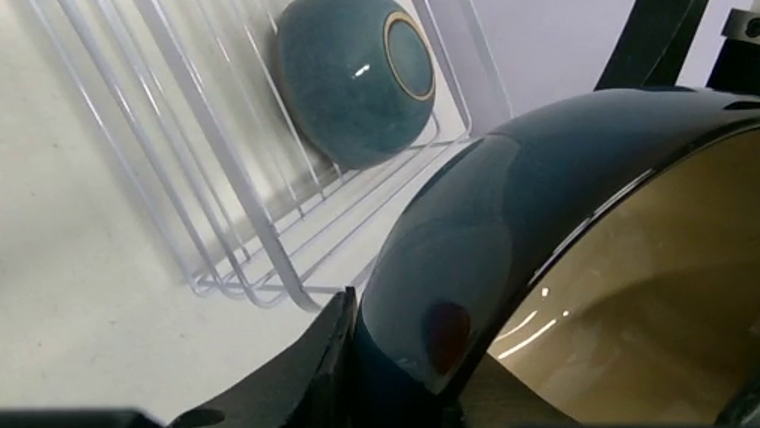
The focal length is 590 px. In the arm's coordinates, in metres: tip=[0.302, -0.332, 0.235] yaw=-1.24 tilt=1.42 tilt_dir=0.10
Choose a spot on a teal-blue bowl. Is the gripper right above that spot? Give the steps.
Teal-blue bowl: pixel (358, 81)
Where the gripper would land: (14, 382)
Gap right in the picture ≈ 0.127 m
Gap up in the picture ≈ 0.216 m
Picture right, in the arm's axes = (cos(yaw), sin(yaw)) = (cos(-1.24), sin(-1.24)) = (0.325, -0.946)
Picture up, in the arm's axes = (-sin(yaw), cos(yaw)) = (0.946, 0.325)
Move = gap right × picture right + gap up × picture up = 0.127 × (0.325, -0.946) + 0.216 × (0.946, 0.325) = (0.246, -0.050) m
New position = tip + move = (0.302, -0.332) + (0.246, -0.050) = (0.548, -0.382) m
Length of the move = √(0.246² + (-0.050)²) = 0.251 m
Lined up (within 0.02 m)? 0.251 ≥ 0.02, so no
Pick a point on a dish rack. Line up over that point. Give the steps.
Dish rack: pixel (292, 226)
Where the gripper would land: (14, 382)
Gap right in the picture ≈ 0.146 m
Gap up in the picture ≈ 0.132 m
Picture right, in the arm's axes = (cos(yaw), sin(yaw)) = (cos(-1.24), sin(-1.24)) = (0.325, -0.946)
Picture up, in the arm's axes = (-sin(yaw), cos(yaw)) = (0.946, 0.325)
Move = gap right × picture right + gap up × picture up = 0.146 × (0.325, -0.946) + 0.132 × (0.946, 0.325) = (0.172, -0.095) m
New position = tip + move = (0.302, -0.332) + (0.172, -0.095) = (0.474, -0.427) m
Length of the move = √(0.172² + (-0.095)²) = 0.196 m
Lined up before moving (within 0.02 m)? 0.196 ≥ 0.02, so no
